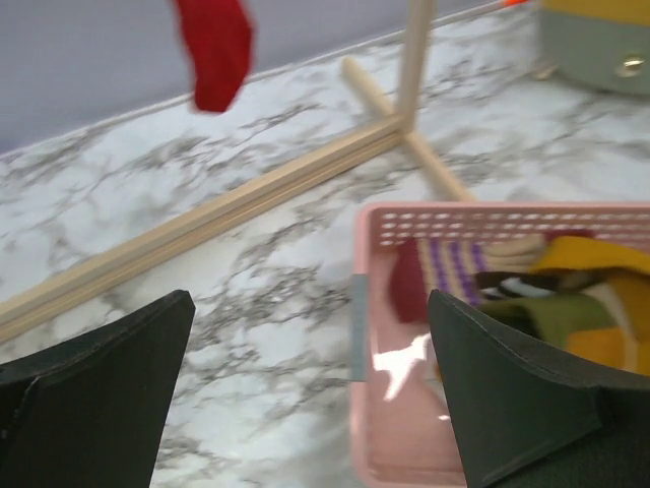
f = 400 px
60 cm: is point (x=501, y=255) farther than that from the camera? no
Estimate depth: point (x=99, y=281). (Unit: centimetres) 39.7 cm
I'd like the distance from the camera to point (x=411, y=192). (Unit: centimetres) 43.5 cm
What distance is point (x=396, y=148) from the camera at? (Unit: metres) 0.462 m
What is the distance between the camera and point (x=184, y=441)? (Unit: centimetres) 34.0 cm
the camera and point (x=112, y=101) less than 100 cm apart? yes
